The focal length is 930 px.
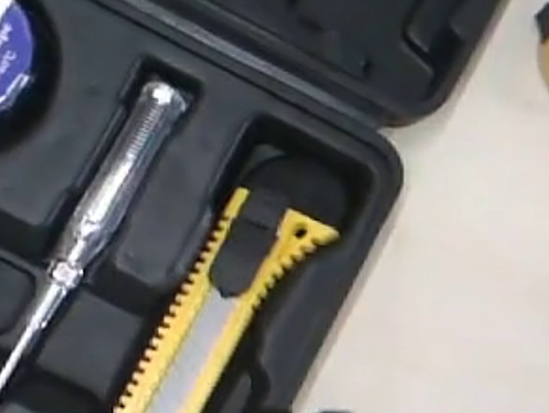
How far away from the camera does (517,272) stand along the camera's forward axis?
0.318 metres

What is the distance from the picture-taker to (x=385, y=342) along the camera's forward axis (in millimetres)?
311

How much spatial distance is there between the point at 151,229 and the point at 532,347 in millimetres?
135

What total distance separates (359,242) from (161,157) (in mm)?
67

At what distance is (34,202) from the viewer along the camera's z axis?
28.4 cm

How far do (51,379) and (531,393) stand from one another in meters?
0.158

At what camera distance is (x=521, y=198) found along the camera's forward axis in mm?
322

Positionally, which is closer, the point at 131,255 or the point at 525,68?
the point at 131,255

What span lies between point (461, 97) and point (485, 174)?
2.8 centimetres

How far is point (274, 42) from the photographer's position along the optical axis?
292 mm

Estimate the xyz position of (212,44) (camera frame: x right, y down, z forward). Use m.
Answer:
(-0.019, -0.050, 0.292)

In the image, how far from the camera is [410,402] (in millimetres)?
309

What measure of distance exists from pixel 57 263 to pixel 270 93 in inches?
3.32

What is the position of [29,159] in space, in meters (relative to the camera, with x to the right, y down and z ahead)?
(-0.075, -0.014, 0.285)

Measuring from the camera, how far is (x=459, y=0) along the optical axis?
31.3 centimetres

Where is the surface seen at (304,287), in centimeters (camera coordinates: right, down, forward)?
(0.9, 2.5, 28.9)

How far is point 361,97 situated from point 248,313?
7.7 centimetres

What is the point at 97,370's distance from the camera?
29.2cm

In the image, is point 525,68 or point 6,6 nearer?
point 6,6

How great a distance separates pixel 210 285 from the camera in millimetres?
291
